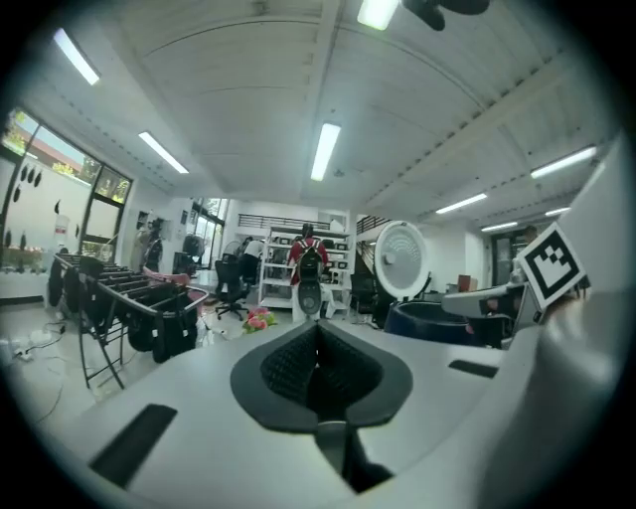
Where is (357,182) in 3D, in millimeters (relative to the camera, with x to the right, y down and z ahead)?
(903, -1461, 3053)

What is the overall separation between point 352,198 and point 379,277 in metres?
3.786

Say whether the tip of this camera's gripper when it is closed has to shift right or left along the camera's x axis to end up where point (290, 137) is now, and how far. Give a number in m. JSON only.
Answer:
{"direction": "left", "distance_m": 0.379}

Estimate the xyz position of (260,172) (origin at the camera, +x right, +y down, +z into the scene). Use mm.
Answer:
(-1137, -1588, 2800)

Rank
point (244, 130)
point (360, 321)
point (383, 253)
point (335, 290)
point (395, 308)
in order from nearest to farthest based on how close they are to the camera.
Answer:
point (395, 308) < point (383, 253) < point (244, 130) < point (360, 321) < point (335, 290)

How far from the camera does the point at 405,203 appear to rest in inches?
143.07

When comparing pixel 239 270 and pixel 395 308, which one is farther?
pixel 239 270

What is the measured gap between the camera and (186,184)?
3045 millimetres

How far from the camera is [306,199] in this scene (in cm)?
381.4

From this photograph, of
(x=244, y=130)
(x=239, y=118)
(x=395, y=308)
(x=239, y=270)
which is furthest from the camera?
(x=239, y=270)

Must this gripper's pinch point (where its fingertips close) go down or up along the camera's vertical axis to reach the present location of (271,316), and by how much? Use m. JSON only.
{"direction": "down", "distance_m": 0.169}

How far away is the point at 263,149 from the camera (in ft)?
7.011

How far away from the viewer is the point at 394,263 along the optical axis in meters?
0.472

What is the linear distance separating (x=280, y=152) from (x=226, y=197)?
2.193 meters

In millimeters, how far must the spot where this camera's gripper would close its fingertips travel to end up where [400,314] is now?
298

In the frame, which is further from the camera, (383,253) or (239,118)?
(239,118)

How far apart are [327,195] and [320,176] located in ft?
4.758

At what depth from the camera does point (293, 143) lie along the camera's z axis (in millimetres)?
2023

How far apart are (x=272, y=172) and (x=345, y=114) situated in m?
1.831

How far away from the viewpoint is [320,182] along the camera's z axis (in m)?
3.156

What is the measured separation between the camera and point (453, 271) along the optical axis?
383.9cm

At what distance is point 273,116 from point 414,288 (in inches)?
90.52

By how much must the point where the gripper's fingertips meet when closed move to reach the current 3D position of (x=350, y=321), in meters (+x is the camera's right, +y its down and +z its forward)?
(0.669, 1.377, 2.632)

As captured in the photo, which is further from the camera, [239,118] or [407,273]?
[239,118]

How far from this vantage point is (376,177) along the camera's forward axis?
109.61 inches

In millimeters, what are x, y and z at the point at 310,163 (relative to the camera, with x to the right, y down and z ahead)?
(-97, -1555, 2499)

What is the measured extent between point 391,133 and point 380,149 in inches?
14.13
